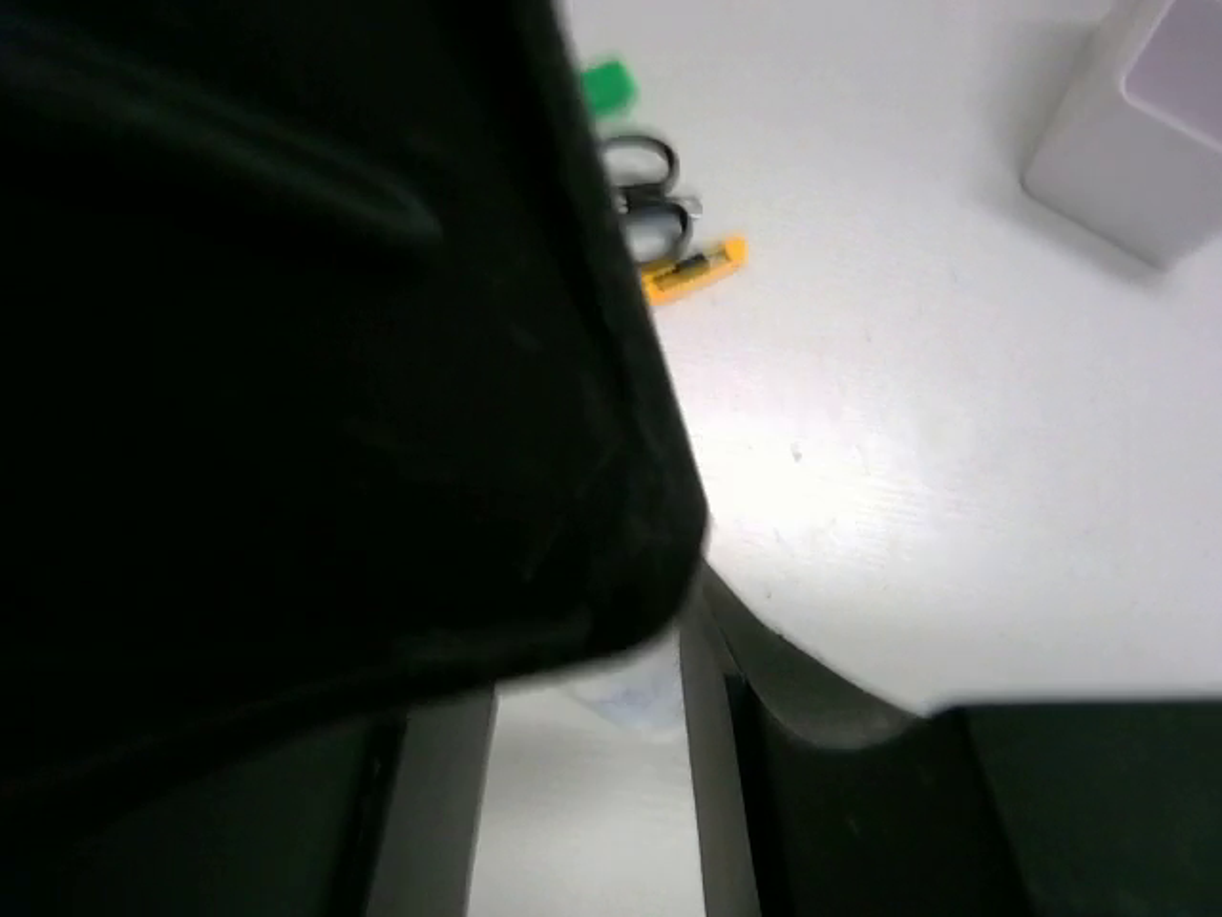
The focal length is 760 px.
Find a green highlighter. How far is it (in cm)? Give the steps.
Location: (608, 86)
Edges: (598, 64), (617, 111)
Size in the image = √((617 - 598)² + (111 - 64)²) = 51 px
Real size ≈ 2.4 cm
Depth = focal length × real size / size in the image = 760 × 2.4 / 51 = 35.8 cm
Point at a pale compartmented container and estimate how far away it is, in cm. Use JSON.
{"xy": [1127, 161], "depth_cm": 35.7}
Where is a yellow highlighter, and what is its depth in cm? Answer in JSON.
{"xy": [701, 268], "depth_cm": 35.7}
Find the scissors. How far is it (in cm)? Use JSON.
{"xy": [638, 161], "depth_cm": 36.9}
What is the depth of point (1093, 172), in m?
0.371
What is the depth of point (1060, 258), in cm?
38.2
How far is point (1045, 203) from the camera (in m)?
0.390
